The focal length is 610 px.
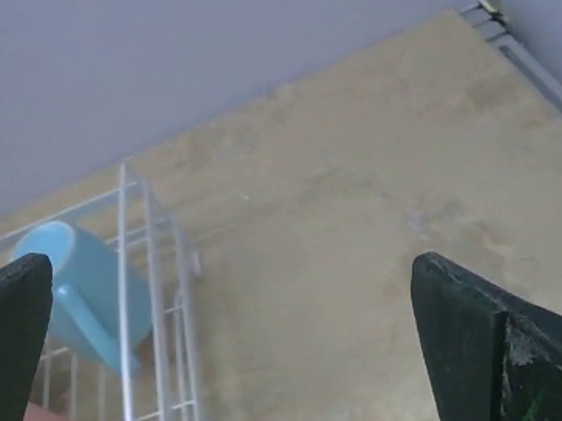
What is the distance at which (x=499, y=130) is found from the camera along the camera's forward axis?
0.55 metres

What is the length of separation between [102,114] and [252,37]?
188 mm

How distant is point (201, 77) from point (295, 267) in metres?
0.26

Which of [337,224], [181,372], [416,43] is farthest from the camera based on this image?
[416,43]

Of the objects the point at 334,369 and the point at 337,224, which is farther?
the point at 337,224

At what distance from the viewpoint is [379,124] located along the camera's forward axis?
598 mm

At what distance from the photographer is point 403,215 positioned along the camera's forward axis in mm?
525

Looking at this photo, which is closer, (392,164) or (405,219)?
(405,219)

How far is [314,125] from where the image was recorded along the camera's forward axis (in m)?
0.63

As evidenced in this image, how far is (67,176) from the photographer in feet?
2.34

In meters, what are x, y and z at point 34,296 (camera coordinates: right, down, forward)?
(-0.056, 0.020, 0.134)

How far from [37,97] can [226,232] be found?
259mm

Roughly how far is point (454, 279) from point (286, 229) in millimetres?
432

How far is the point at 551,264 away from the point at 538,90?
0.19 meters

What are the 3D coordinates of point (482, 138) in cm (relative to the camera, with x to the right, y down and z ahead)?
(17.7, -6.4, 54.7)

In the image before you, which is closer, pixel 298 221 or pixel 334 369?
pixel 334 369

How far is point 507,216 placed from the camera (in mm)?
492

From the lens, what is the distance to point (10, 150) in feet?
2.20

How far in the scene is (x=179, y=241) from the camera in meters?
0.53

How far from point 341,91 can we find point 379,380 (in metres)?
0.32

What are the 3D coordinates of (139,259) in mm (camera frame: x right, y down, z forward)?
(-139, 48, 590)

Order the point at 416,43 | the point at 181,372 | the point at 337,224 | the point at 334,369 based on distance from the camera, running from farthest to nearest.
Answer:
the point at 416,43 → the point at 337,224 → the point at 181,372 → the point at 334,369

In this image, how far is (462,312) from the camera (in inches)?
4.77
